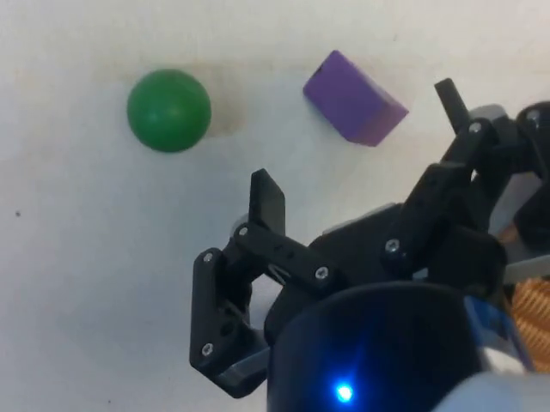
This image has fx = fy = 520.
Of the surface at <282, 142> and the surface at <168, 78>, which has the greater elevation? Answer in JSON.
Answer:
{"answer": "surface at <168, 78>"}
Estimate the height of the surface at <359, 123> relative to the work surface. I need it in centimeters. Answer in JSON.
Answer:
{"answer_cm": 3.1}
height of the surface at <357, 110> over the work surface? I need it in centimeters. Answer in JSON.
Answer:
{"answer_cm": 2.7}
